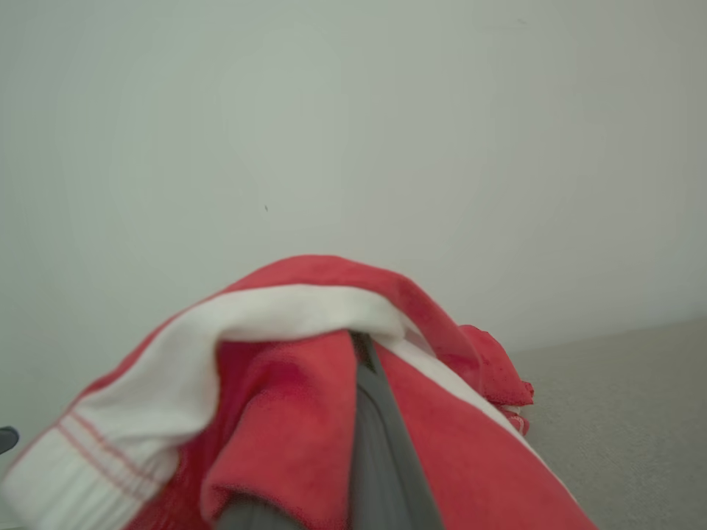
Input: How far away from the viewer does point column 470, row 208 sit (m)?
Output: 0.631
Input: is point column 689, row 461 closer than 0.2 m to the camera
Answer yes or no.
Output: no
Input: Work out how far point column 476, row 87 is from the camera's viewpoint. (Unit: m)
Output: 0.592
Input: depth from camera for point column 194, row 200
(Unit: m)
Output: 0.557
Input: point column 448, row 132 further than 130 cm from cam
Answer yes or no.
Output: no
